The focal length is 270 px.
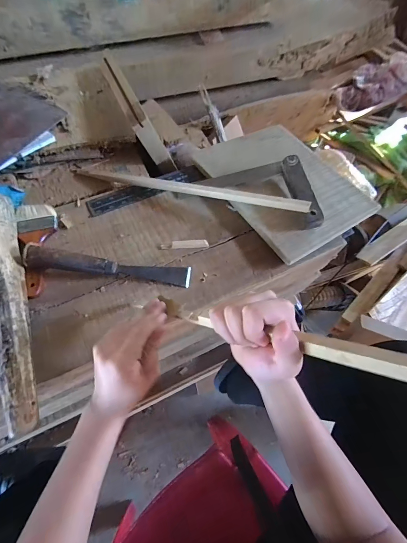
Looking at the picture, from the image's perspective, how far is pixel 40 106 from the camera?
1.774 ft

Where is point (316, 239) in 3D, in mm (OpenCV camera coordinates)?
(200, -57, 478)

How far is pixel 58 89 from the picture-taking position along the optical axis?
23.03 inches

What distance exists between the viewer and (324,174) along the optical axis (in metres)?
0.548

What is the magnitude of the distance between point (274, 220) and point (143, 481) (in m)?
0.864

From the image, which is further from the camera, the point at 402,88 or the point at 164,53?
the point at 402,88

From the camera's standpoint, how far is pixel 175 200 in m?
0.533

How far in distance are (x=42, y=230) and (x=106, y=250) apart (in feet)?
0.377

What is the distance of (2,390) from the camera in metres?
0.329

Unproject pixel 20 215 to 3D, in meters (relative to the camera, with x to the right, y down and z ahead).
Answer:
(-0.321, -0.099, 0.474)

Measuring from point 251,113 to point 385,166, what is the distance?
746mm

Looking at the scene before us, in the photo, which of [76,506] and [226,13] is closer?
[76,506]

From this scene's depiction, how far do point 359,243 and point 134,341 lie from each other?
3.102 feet

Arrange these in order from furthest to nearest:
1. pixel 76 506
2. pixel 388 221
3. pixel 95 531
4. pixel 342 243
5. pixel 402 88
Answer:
pixel 402 88, pixel 388 221, pixel 95 531, pixel 342 243, pixel 76 506

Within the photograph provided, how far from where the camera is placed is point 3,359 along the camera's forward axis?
13.37 inches

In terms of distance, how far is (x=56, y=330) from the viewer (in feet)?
1.306

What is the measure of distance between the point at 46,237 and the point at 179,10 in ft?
2.668

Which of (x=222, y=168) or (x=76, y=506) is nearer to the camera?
(x=76, y=506)

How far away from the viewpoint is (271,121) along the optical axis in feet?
3.595

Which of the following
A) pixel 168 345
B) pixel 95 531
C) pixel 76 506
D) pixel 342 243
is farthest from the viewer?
pixel 95 531

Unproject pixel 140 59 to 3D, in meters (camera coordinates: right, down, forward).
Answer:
(-0.194, -0.646, 0.826)

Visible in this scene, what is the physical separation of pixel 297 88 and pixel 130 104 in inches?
34.20

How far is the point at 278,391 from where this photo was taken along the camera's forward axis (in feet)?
0.940
